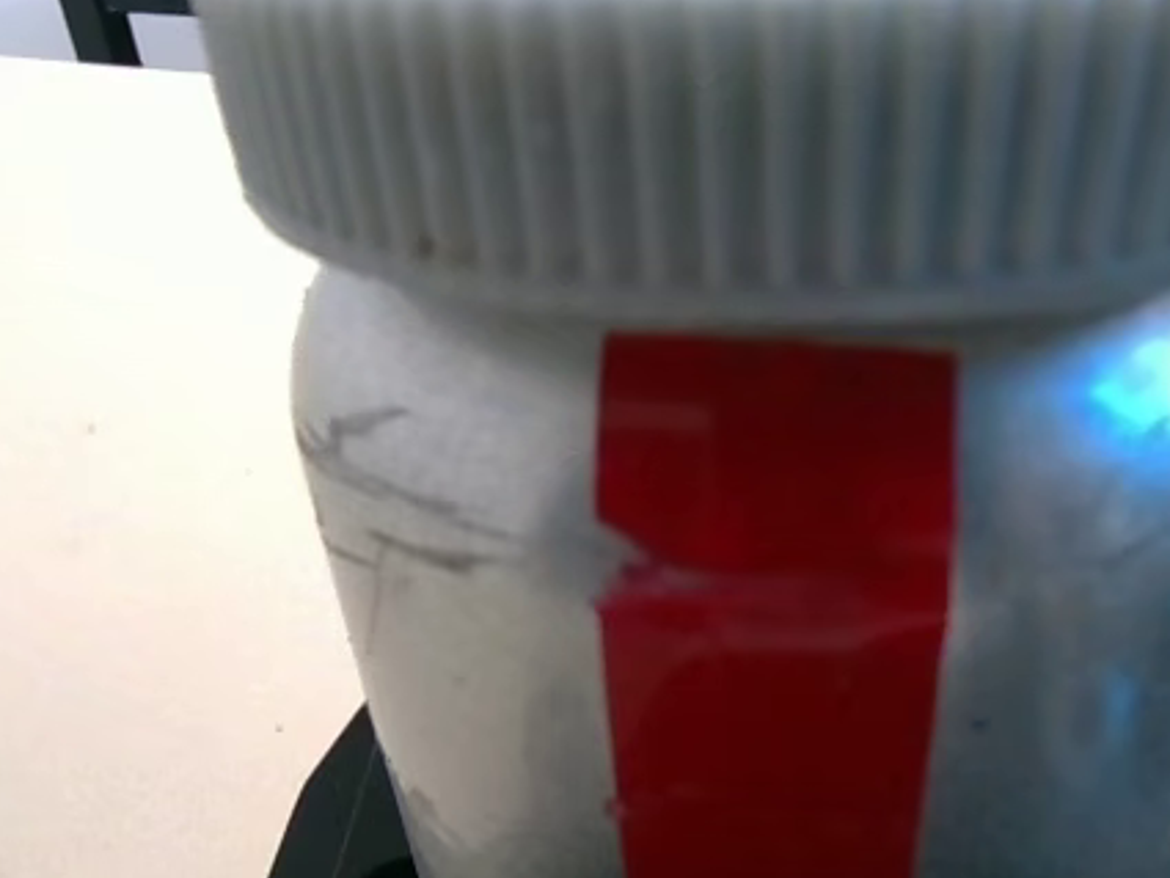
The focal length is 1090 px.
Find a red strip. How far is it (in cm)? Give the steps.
Location: (774, 686)
Opposite edges: (604, 652), (940, 667)
Apparent span = √((940 - 604)² + (667 - 652)²) = 336 px
Physical span ≈ 1.7 cm
Distance = focal length × physical span / apparent span = 1090 × 1.7 / 336 = 5.5 cm
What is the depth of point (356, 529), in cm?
6.2
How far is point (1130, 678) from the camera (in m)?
0.059
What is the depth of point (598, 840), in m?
0.064
